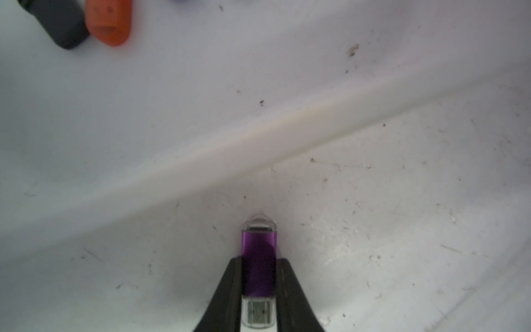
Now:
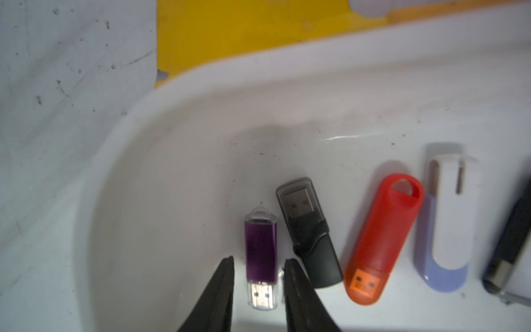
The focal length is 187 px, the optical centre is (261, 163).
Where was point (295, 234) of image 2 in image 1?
moved
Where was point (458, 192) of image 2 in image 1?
out of view
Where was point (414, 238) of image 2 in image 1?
out of view
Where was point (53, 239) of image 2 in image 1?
out of view
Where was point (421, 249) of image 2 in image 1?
out of view
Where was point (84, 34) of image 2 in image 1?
out of view
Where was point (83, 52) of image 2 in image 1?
out of view
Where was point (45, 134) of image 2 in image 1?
out of view
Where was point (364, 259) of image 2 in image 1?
out of view
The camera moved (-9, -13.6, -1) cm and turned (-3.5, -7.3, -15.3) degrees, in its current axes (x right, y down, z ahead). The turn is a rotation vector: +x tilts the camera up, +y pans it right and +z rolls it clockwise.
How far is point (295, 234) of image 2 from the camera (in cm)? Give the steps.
Match in image 1: it moved, so can't triangulate
Depth ≈ 9.7 cm
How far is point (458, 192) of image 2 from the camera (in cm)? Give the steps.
Match in image 1: out of view, so can't triangulate
Depth ≈ 8.2 cm
